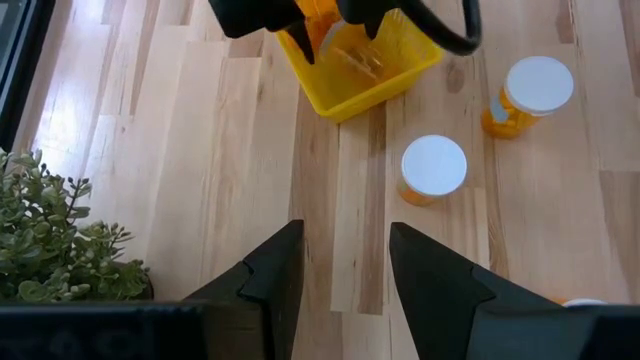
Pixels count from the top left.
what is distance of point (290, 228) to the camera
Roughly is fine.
The depth is 10 cm.
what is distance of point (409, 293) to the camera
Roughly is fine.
The depth is 9 cm.
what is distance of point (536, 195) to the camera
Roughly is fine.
The depth is 28 cm.
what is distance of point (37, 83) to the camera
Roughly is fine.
The depth is 37 cm.
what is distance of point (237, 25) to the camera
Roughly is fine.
The depth is 21 cm.
